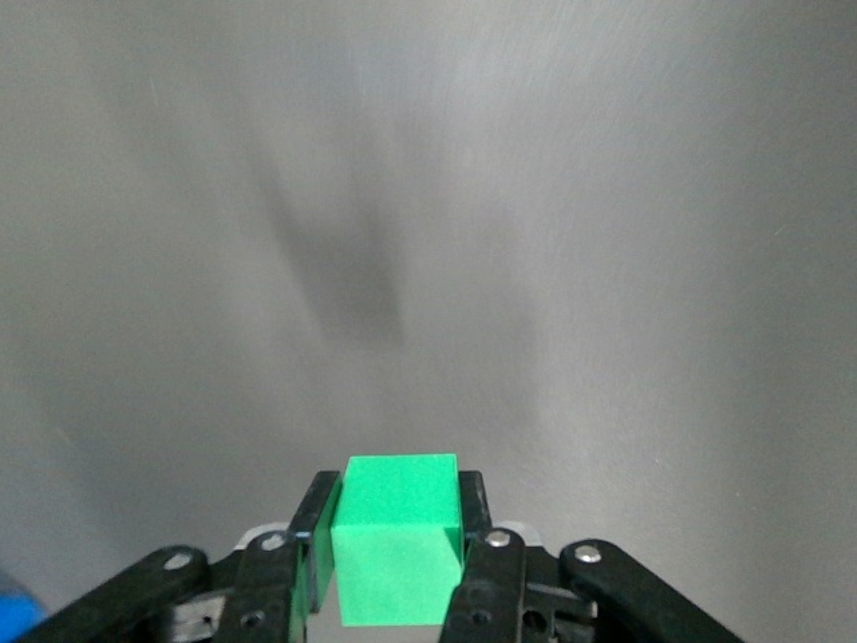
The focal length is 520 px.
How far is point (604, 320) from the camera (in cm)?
23.0
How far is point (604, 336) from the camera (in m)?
0.232
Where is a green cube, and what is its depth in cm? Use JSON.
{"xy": [397, 532], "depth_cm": 12.9}
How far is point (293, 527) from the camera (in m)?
0.129
